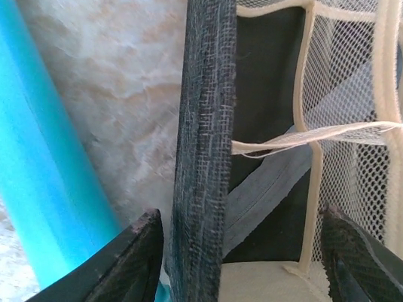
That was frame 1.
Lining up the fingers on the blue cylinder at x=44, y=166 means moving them 76 mm to the left and 7 mm up.
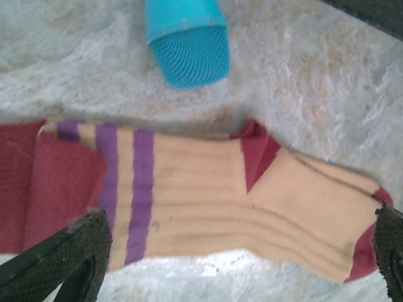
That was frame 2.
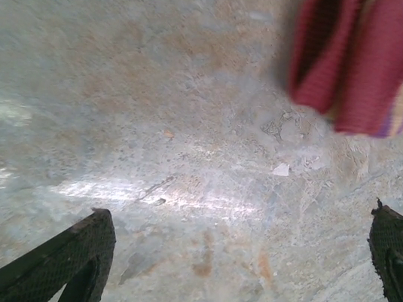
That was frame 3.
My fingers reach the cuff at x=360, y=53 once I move 58 mm to the right, 36 mm up and 75 mm forward.
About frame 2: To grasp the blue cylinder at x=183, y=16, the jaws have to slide left.
